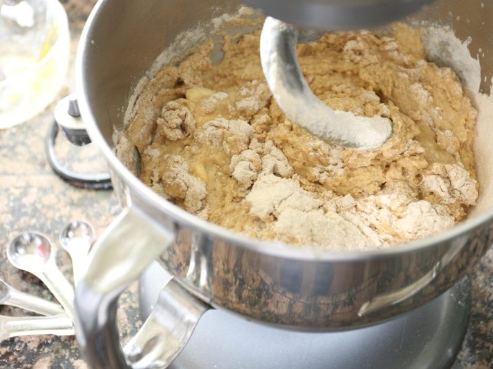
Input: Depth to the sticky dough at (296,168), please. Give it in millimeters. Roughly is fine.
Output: ~551 millimetres
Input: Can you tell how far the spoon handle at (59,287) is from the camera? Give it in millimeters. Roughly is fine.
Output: ~556 millimetres
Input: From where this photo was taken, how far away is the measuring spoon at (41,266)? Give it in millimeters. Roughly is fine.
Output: ~567 millimetres
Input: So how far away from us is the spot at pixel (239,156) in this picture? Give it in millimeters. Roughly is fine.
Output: ~546 millimetres
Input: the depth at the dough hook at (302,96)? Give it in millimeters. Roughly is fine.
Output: ~464 millimetres
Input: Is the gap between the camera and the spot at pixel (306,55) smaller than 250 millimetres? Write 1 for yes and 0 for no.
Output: 0
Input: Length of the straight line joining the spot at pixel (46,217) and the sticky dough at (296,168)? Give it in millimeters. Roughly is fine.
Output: ~172 millimetres
